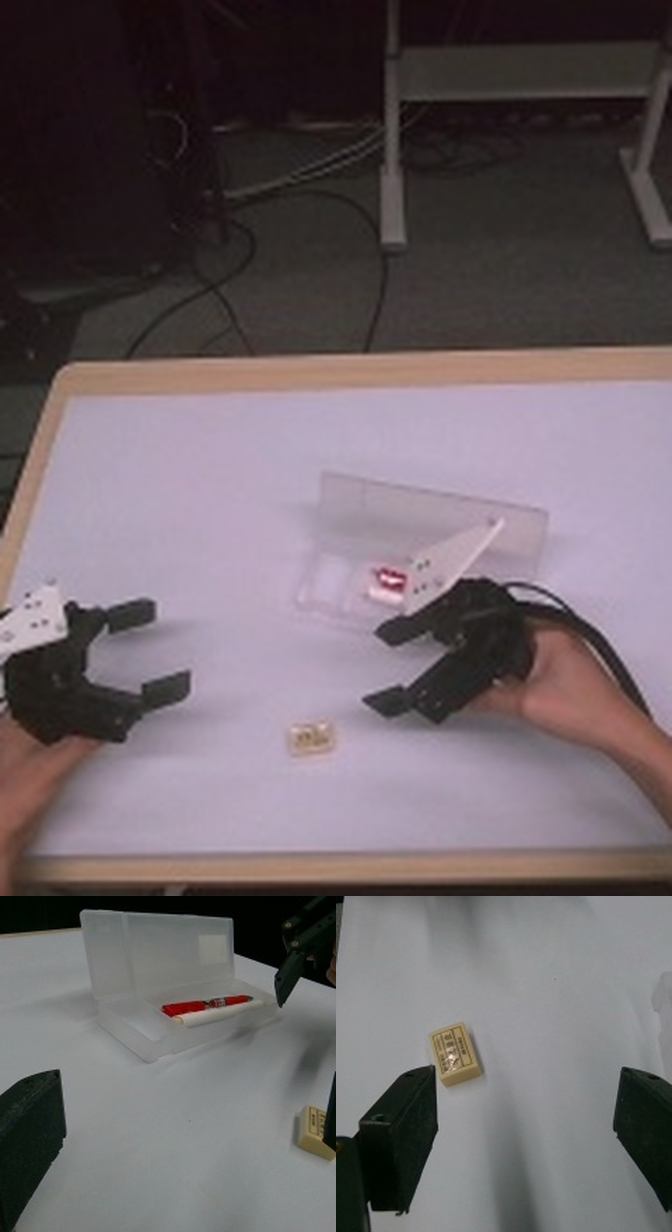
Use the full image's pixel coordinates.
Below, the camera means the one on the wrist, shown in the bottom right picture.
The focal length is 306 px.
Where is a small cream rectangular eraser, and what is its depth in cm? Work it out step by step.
Pixel: (455, 1055)
Edge pixels: (445, 1028), (463, 1081)
Size in the image = √((463 − 445)² + (1081 − 1028)²) = 56 px
Real size ≈ 3.4 cm
Depth = focal length × real size / size in the image = 306 × 3.4 / 56 = 18.6 cm
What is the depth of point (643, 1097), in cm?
8.4
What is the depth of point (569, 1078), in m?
0.17
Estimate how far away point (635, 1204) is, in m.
0.14
